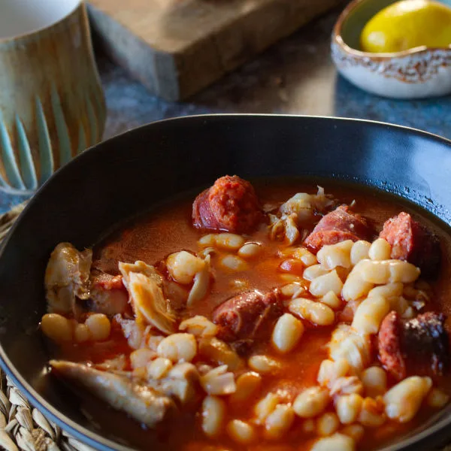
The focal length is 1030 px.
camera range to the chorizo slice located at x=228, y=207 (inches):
21.6
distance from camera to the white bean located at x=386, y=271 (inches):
19.5
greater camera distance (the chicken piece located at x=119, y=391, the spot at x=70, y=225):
spot at x=70, y=225
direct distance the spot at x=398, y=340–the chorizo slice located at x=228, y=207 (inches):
5.0
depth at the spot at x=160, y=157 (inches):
22.8
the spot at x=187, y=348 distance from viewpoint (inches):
18.5
